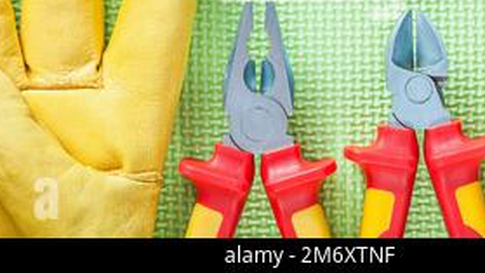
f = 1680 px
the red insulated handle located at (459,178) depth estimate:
0.599 m
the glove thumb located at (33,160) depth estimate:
0.585 m
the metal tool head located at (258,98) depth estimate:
0.598 m
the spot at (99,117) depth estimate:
0.599 m
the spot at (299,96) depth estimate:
0.626 m
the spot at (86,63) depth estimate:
0.606 m
